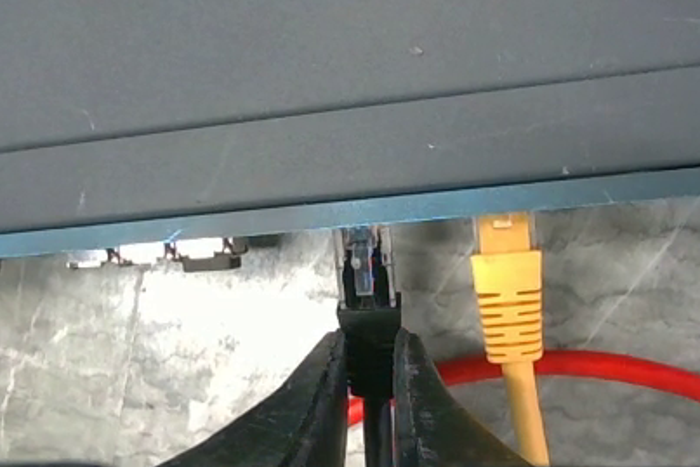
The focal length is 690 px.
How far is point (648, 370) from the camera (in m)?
0.153
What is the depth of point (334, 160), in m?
0.120
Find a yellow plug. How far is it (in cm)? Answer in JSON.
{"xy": [508, 263], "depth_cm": 12.9}
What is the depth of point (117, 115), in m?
0.127
